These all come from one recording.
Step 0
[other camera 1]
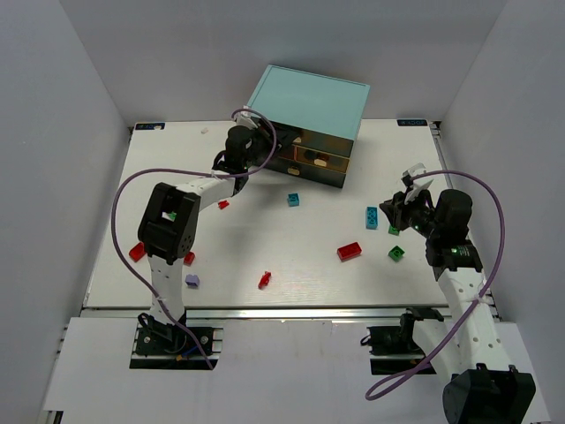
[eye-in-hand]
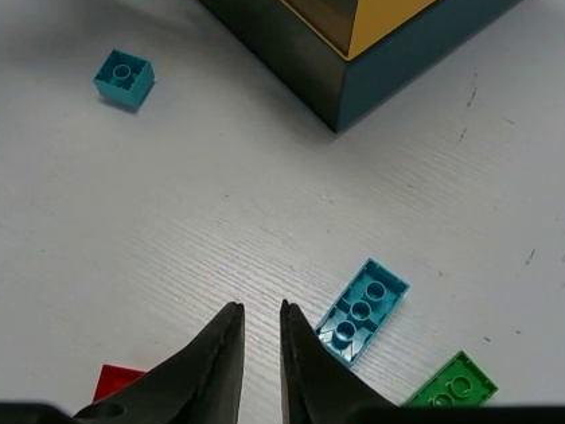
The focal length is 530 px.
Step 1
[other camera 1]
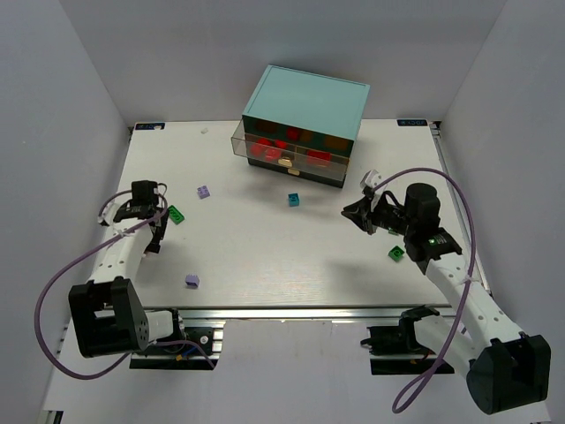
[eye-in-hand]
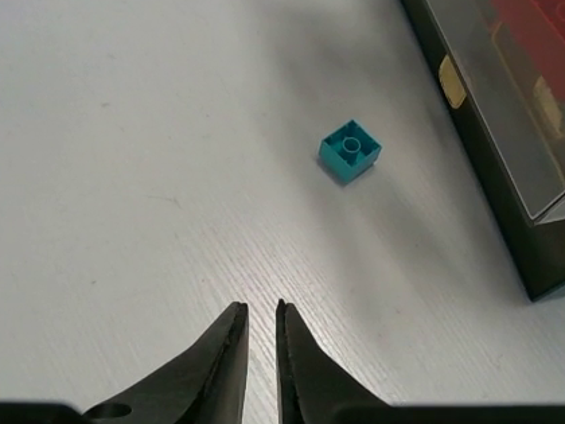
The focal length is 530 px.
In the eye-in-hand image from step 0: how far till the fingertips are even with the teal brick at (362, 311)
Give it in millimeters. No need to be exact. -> 105 millimeters
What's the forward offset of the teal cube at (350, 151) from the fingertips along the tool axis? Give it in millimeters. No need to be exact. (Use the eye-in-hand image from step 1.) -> 217 millimeters
